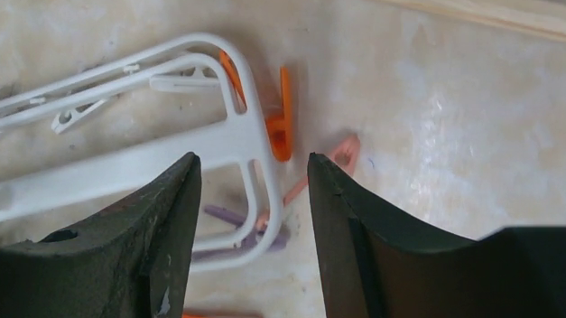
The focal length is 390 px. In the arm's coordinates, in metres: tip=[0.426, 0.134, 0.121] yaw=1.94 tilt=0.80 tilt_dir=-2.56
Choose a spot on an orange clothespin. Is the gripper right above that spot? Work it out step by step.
Orange clothespin: pixel (278, 121)
Where the gripper would land: (290, 124)
Error right in the picture ≈ -0.008 m
Error up in the picture ≈ 0.002 m
Picture right, in the arm's axes = (cos(yaw), sin(yaw)) = (cos(1.94), sin(1.94)) = (-0.361, 0.933)
Picture up, in the arm's axes = (-sin(yaw), cos(yaw)) = (-0.933, -0.361)
Move = error right × picture right + error up × picture up = -0.008 × (-0.361, 0.933) + 0.002 × (-0.933, -0.361) = (0.001, -0.008) m
New position = tip + move = (0.426, 0.134) + (0.001, -0.008) = (0.427, 0.126) m
Length of the move = √(0.001² + (-0.008)²) = 0.008 m
Lined up (within 0.02 m)? 0.008 < 0.02, so yes
